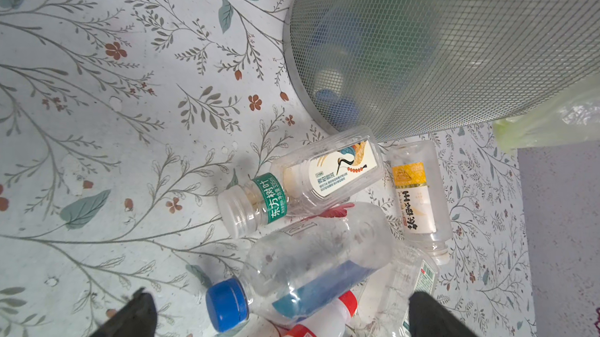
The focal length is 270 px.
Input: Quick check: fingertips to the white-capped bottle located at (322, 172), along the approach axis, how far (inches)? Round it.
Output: 6 in forward.
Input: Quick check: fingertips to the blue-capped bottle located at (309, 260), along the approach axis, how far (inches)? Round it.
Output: 4 in forward.
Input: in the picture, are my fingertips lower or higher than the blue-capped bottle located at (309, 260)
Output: The fingertips are lower in the picture.
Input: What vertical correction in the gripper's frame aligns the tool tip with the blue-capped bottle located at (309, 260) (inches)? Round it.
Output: It's 3 in down.
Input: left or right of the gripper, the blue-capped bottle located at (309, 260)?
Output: From what I can see, right.
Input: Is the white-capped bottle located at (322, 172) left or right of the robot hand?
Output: right
